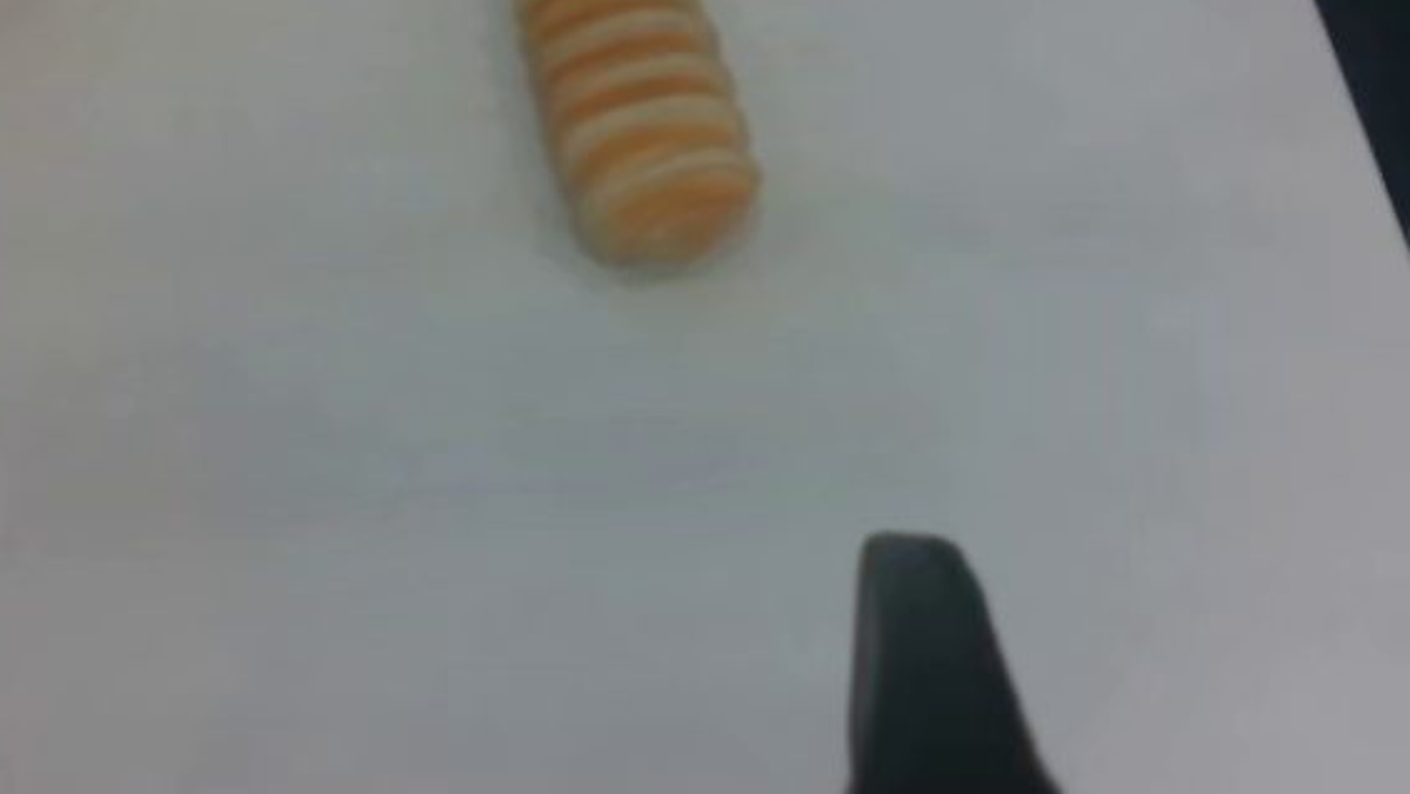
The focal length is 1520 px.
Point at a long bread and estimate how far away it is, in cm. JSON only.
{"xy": [629, 73], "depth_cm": 47.9}
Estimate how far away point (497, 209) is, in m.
0.498
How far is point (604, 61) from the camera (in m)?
0.483
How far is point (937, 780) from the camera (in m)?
0.089
